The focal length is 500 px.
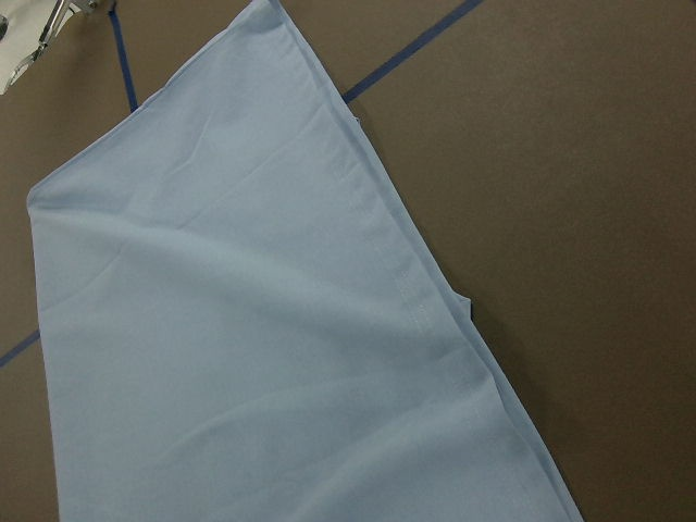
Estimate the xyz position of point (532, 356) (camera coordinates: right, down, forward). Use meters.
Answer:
(0.096, 0.051, 0.264)

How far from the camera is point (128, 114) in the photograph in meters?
0.52

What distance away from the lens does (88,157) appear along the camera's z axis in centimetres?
52.1

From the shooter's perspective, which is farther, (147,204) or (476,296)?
(147,204)

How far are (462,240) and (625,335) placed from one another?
10.0 cm

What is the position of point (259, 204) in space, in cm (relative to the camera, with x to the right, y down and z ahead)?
(-6.9, -4.2, 38.8)

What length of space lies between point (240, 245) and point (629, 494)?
28.7cm

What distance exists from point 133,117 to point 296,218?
0.26 m

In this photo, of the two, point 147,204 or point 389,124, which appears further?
point 147,204

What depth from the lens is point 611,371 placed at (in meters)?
0.24

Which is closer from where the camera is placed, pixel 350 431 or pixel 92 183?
pixel 350 431

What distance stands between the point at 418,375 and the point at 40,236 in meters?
0.44

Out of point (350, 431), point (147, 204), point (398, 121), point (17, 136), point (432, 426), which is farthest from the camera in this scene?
point (17, 136)

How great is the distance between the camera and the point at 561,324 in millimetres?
262

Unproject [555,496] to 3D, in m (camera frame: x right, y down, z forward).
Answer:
(0.098, 0.113, 0.239)

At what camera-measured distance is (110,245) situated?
1.510ft

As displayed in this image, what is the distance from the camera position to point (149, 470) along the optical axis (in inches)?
14.22

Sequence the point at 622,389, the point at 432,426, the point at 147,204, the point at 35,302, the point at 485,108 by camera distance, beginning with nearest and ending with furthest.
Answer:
the point at 622,389
the point at 432,426
the point at 485,108
the point at 147,204
the point at 35,302

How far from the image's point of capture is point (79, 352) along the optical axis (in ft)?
1.43

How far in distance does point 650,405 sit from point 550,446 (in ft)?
0.16

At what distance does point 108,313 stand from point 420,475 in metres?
0.30

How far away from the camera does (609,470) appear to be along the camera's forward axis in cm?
23.3

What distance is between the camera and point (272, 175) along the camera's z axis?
1.286 feet
